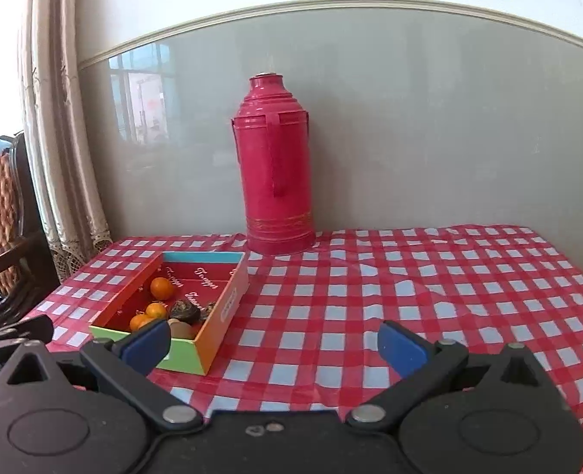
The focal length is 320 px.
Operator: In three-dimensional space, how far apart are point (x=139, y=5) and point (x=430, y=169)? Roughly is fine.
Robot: 87 centimeters
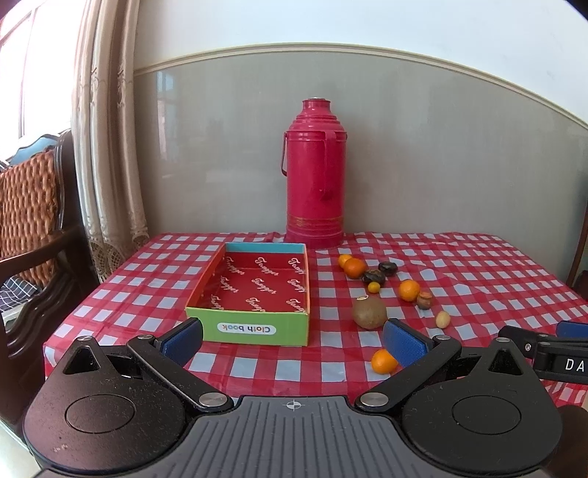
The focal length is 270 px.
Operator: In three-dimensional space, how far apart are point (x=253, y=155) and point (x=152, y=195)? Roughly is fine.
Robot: 35 centimeters
